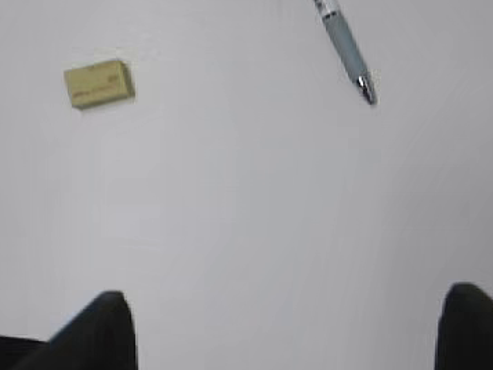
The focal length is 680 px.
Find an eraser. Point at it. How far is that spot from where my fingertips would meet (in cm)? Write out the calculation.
Where the fingertips would meet: at (289, 340), depth: about 12.1 cm
Eraser: at (97, 84), depth: about 37.5 cm
Ahead = object depth - fingertip depth = 37.5 - 12.1 = 25.4 cm
Right of the fingertips: about -10.8 cm
Down from the fingertips: about -8.8 cm
Straight-line distance = sqrt(ahead^2 + right^2 + down^2) = sqrt(25.4^2 + (-10.8)^2 + (-8.8)^2) = 29.0 cm
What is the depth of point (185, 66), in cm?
38.6
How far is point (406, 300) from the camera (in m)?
0.38
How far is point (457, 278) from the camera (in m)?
0.38
